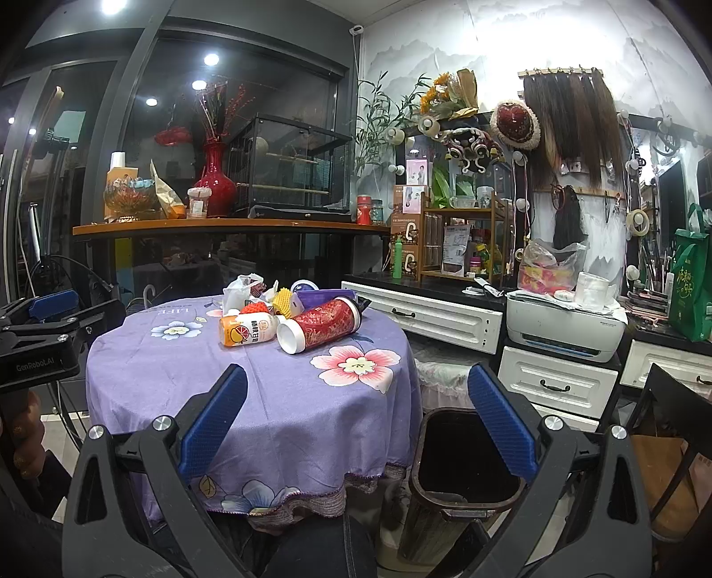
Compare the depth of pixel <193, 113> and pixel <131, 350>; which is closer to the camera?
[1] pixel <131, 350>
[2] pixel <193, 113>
[1] pixel <131, 350>

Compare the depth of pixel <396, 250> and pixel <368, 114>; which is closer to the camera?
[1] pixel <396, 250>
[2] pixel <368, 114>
[1] pixel <396, 250>

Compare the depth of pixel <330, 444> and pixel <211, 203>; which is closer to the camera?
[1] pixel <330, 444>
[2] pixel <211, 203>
[1] pixel <330, 444>

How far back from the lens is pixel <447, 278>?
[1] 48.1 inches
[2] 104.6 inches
[1] 48.1 inches

